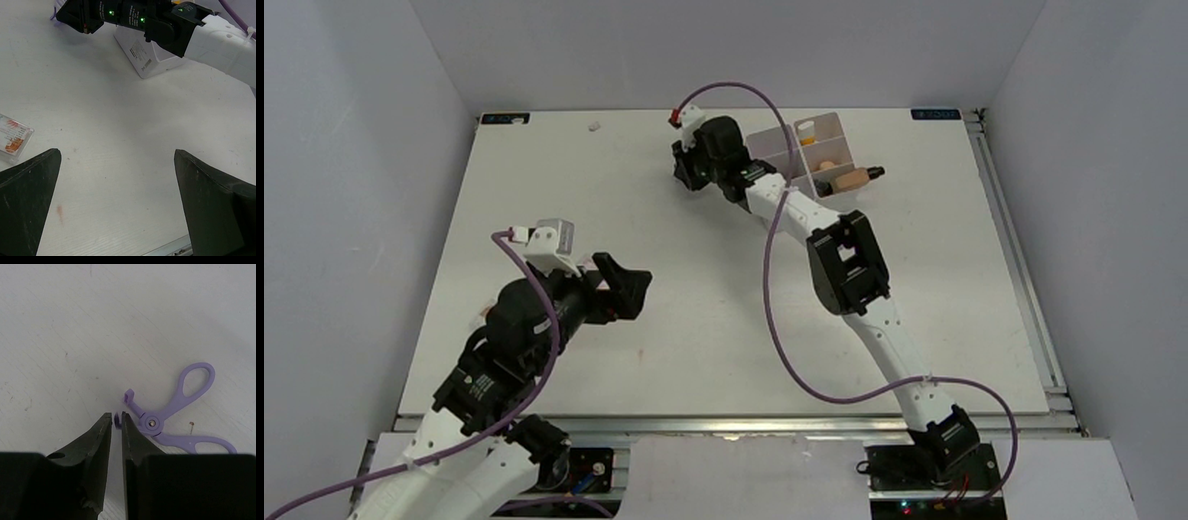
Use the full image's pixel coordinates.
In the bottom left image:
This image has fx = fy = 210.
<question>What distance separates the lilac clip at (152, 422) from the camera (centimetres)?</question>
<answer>About 16 centimetres</answer>
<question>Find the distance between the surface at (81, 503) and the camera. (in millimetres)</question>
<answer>About 66 millimetres</answer>
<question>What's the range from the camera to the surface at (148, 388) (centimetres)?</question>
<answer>About 18 centimetres</answer>
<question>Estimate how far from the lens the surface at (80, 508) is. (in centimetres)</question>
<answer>About 7 centimetres</answer>
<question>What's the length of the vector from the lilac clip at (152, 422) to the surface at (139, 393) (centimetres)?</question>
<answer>About 3 centimetres</answer>
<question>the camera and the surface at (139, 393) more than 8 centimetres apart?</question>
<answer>Yes</answer>
